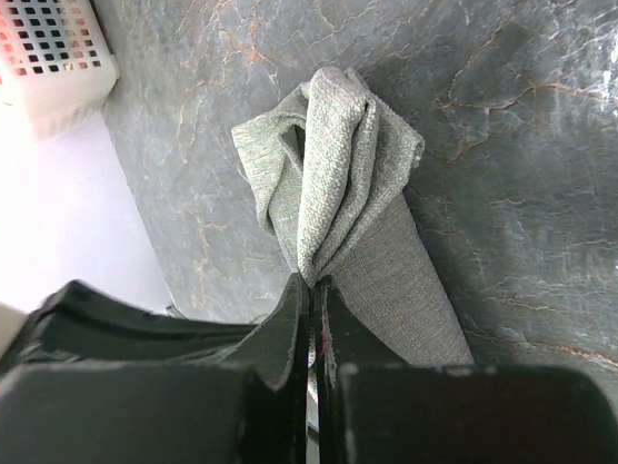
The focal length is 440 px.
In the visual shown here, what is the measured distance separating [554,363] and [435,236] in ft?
0.204

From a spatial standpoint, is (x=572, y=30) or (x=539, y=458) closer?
(x=539, y=458)

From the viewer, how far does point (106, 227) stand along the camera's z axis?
708mm

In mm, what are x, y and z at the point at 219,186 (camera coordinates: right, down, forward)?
(-71, -37, 350)

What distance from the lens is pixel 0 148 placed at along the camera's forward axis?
617 millimetres

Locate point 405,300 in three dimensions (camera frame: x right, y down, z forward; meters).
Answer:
(0.037, 0.026, 0.167)

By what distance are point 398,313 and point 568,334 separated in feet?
0.189

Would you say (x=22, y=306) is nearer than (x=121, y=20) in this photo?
No

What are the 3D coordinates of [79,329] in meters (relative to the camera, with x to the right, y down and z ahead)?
(-0.099, 0.042, 0.190)

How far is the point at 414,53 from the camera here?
0.151 metres

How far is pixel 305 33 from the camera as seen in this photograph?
0.638 ft

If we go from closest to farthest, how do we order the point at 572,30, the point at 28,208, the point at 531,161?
1. the point at 572,30
2. the point at 531,161
3. the point at 28,208

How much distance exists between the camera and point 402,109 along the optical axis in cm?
16.5

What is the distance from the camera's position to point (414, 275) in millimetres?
169

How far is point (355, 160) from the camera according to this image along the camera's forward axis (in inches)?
5.45

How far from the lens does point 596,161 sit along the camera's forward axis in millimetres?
116

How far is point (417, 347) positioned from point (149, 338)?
120 mm

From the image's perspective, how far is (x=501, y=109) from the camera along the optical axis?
5.21 inches

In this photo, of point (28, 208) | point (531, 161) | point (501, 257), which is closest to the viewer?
point (531, 161)

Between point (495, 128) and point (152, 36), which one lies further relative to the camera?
point (152, 36)

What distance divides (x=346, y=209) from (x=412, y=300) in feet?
0.172

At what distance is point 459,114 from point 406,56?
30mm

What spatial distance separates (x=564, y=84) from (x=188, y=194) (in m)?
0.364
